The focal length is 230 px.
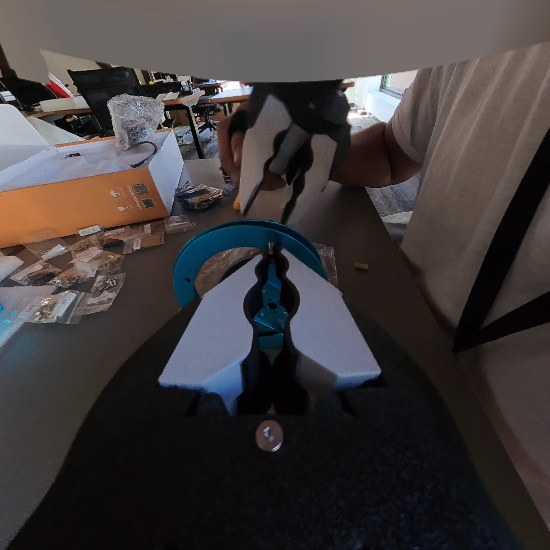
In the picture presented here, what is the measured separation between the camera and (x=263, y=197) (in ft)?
1.425

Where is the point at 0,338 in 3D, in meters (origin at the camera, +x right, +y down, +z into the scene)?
(-0.289, 0.067, 0.243)

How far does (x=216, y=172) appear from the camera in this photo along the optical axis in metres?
0.572

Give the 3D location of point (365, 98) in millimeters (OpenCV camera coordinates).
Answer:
(1761, -3435, 4496)

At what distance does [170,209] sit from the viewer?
1.404ft

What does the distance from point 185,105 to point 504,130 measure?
2.705 m

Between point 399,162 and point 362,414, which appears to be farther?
point 399,162

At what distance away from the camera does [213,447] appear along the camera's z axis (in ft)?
0.157

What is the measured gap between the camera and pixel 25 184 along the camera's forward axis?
441 millimetres

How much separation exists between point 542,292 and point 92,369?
356 millimetres

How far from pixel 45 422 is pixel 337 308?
0.249 metres

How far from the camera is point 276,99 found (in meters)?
0.185

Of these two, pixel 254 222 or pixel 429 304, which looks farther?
pixel 429 304

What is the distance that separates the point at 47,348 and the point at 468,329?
397 millimetres

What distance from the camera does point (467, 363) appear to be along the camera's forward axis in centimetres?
19.9

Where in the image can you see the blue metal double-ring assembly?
(238, 238)

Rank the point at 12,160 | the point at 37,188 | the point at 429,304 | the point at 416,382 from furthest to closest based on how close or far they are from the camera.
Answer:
the point at 12,160 → the point at 37,188 → the point at 429,304 → the point at 416,382

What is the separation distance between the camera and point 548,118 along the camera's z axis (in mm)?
147
